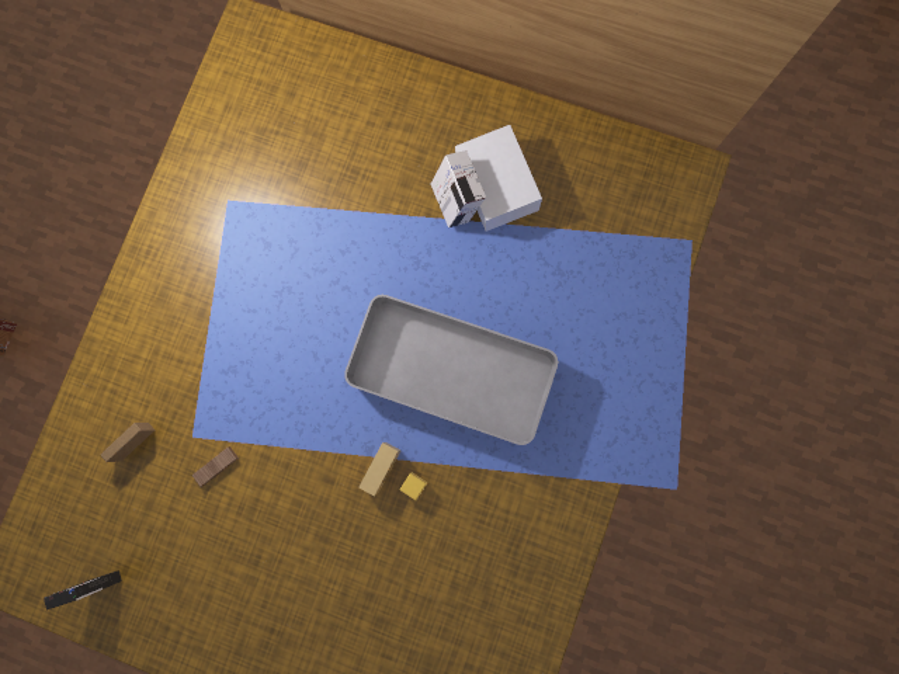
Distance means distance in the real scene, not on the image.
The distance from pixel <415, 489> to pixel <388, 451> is 2.4 inches.
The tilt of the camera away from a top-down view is 8 degrees.
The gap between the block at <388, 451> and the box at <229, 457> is 6.8 inches.
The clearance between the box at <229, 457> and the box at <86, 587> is 6.1 inches.
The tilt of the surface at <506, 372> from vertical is 90 degrees.
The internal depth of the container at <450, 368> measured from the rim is 1.8 inches.
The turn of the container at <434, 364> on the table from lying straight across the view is 19 degrees.
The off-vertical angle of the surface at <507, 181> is 90 degrees.
